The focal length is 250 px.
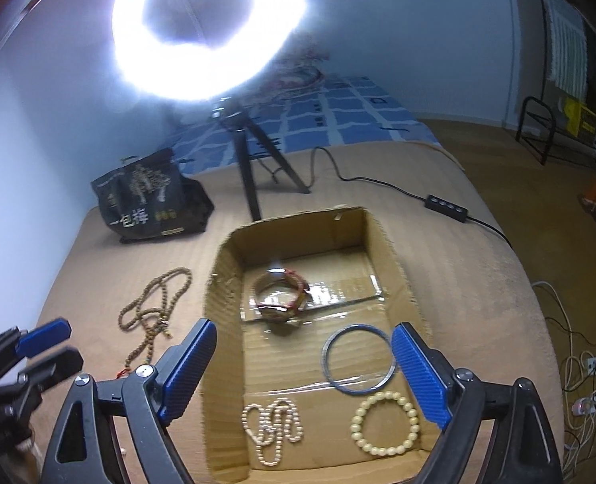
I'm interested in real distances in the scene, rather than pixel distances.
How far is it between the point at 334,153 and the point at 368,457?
515mm

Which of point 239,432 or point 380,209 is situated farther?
point 380,209

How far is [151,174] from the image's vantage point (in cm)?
33.5

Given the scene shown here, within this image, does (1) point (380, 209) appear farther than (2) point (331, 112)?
No

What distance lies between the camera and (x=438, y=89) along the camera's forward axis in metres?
1.22

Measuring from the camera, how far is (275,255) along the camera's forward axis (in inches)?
12.02

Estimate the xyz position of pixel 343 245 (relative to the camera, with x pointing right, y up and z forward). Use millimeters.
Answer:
(56, -5, 301)

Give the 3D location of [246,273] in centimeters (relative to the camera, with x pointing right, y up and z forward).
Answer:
(-6.5, -3.9, 30.3)

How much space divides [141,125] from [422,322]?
1133 millimetres

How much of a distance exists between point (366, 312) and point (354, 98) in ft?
2.93

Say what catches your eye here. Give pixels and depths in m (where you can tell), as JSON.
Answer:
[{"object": "black printed bag", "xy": [149, 196], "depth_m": 0.363}, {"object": "long brown bead necklace", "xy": [153, 315]}, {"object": "shallow cardboard box", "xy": [228, 264], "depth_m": 0.272}, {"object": "black tripod", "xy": [245, 165], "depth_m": 0.327}, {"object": "cream bead bracelet", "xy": [385, 423]}, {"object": "small pearl necklace", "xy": [272, 423]}]

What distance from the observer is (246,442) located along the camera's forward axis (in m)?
0.17

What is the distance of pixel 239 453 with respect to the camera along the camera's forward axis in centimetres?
14.9

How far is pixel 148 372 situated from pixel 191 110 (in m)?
1.19

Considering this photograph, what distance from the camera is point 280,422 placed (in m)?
0.18

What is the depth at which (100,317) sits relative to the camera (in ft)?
1.00

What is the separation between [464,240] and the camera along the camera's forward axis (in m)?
0.28

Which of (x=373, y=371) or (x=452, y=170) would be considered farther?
(x=452, y=170)
